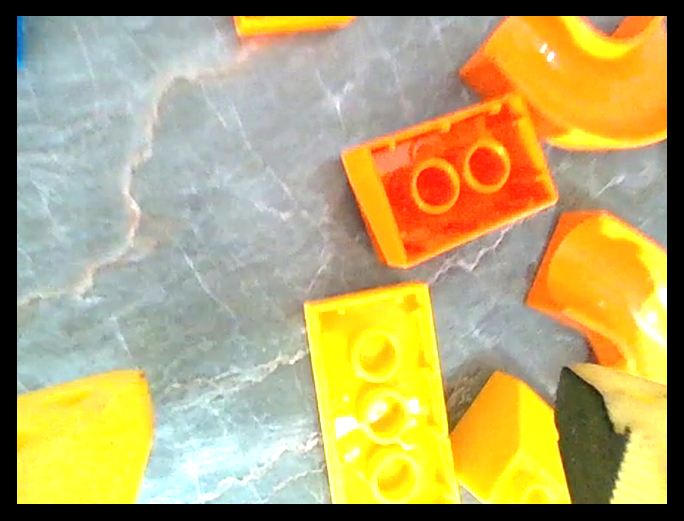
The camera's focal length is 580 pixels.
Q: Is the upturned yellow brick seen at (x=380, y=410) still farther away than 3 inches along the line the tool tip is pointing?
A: no
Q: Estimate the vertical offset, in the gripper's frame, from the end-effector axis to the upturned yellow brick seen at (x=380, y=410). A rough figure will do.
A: down by 2 inches
